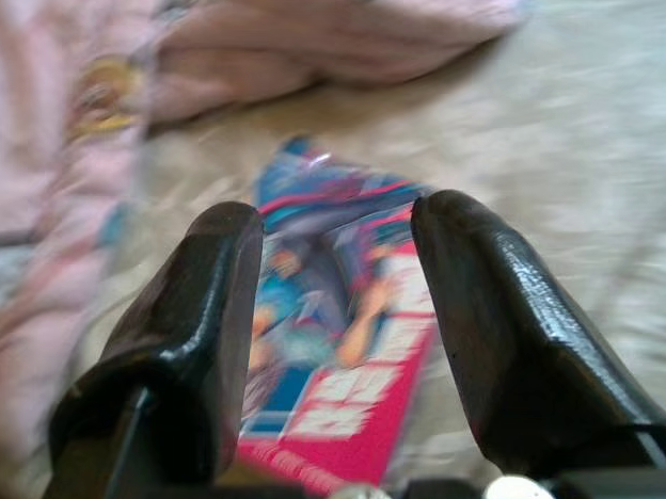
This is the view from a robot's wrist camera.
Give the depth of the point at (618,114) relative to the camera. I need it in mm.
372
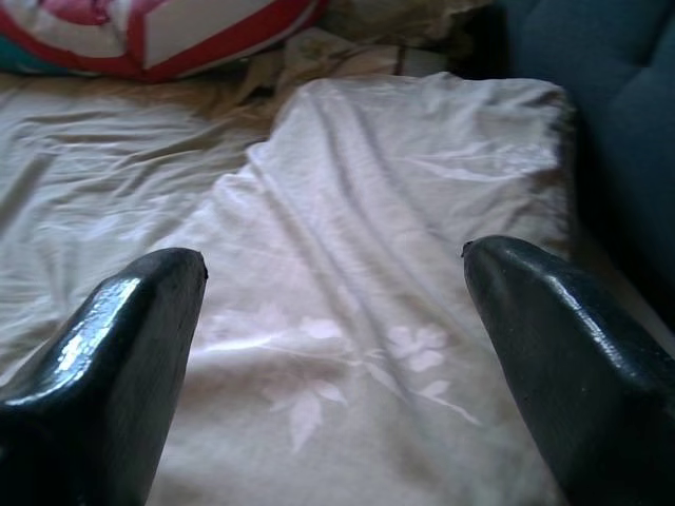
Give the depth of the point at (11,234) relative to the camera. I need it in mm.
566
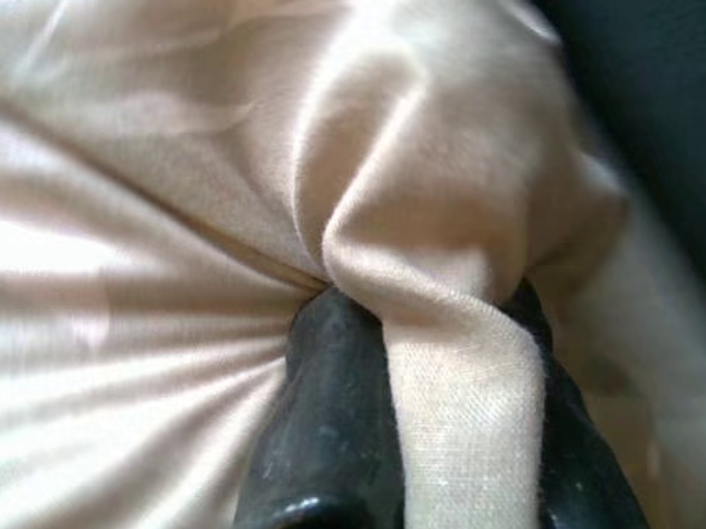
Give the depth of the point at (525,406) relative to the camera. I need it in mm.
56
